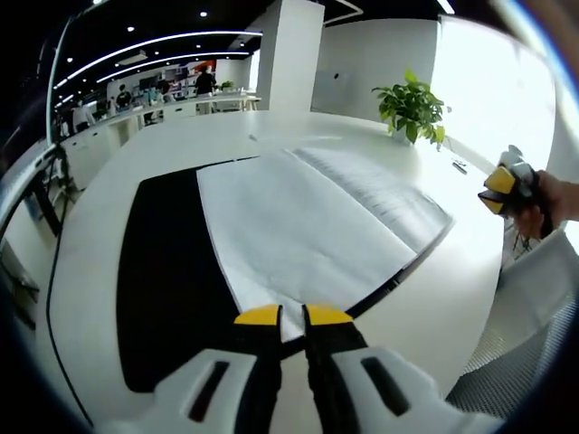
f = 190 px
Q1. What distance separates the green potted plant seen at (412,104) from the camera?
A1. 61.2 cm or so.

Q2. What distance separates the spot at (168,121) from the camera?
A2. 71.3 cm or so.

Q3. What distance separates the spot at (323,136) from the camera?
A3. 56.4 cm or so.

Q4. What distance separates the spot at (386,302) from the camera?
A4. 14.4 cm or so.

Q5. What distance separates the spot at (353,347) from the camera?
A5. 6.4 cm or so.

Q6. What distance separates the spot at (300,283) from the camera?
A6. 15.2 cm or so.

